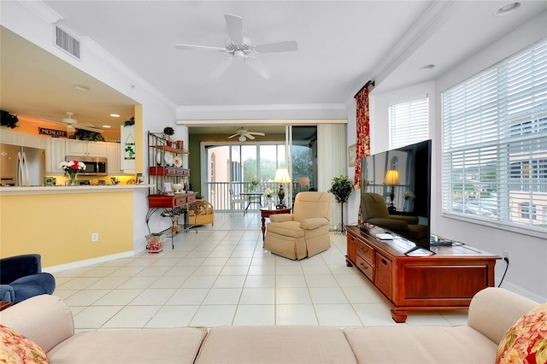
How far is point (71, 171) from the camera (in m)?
3.176
